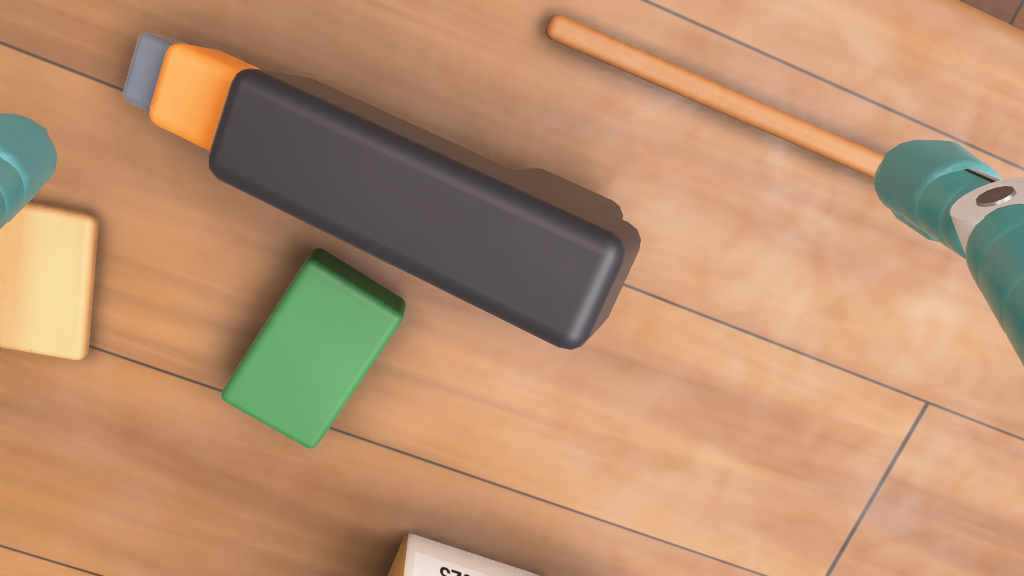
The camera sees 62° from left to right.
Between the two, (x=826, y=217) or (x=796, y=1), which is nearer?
(x=796, y=1)

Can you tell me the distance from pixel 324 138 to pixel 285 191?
0.082 feet

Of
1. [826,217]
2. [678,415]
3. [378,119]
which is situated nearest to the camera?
[378,119]

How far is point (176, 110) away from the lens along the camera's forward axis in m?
0.338

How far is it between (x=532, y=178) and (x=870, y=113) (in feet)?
0.551

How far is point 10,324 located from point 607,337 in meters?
0.274

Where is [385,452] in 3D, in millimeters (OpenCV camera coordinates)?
(-63, 82, 427)

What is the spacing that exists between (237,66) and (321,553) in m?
0.246

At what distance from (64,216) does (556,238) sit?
9.02 inches

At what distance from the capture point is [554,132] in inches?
15.17

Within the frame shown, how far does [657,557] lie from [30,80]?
0.374 meters

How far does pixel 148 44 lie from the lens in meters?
0.344

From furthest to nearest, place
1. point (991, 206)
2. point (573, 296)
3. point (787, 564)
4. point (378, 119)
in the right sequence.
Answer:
point (787, 564) > point (378, 119) > point (573, 296) > point (991, 206)

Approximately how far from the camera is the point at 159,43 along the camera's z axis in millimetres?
343

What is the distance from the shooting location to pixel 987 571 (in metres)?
0.465

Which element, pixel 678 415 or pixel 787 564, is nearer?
pixel 678 415

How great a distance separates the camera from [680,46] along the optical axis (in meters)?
0.377

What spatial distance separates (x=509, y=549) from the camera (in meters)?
0.446

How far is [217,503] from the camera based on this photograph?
0.430 metres

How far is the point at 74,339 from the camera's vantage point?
1.285 feet

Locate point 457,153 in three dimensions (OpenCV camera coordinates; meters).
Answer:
(-0.020, -0.050, 0.318)

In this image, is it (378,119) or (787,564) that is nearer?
(378,119)

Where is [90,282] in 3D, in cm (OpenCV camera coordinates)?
(-19.0, -0.2, 38.7)
